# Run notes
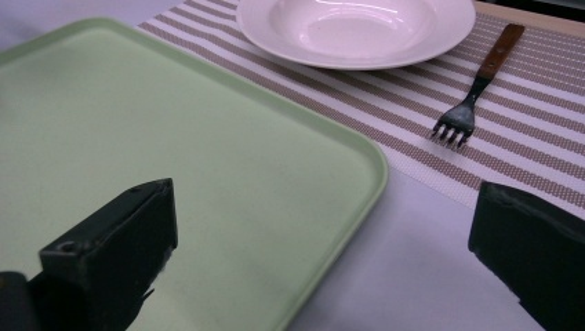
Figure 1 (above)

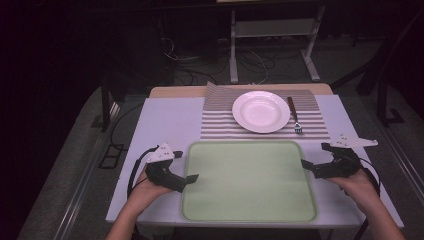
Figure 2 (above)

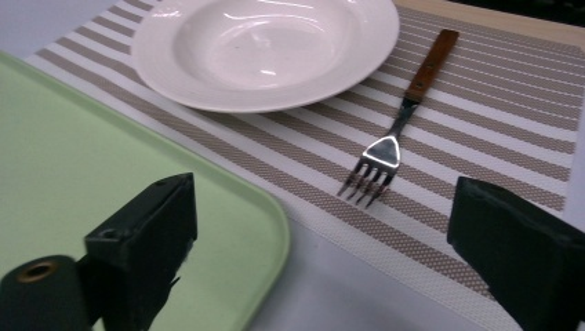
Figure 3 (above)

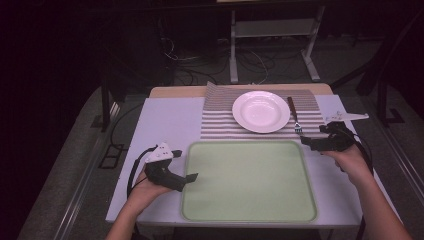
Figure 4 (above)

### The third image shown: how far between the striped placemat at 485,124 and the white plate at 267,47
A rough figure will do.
184mm

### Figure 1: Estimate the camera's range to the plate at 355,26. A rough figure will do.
300mm

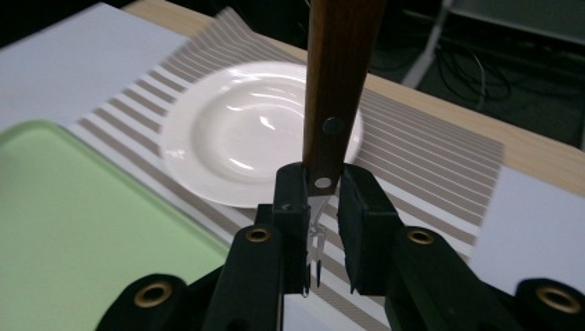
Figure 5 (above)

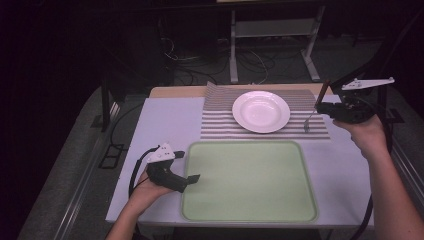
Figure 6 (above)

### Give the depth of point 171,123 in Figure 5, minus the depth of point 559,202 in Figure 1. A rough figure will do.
149mm

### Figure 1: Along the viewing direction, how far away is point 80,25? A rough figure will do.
334mm

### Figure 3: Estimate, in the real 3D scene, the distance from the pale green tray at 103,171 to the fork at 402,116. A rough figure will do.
211mm

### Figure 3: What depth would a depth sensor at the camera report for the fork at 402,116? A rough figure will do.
213mm

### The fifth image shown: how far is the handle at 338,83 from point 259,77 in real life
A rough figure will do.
328mm

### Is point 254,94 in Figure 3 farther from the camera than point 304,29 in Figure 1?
Nope

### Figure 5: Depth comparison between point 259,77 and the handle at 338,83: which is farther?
Point 259,77

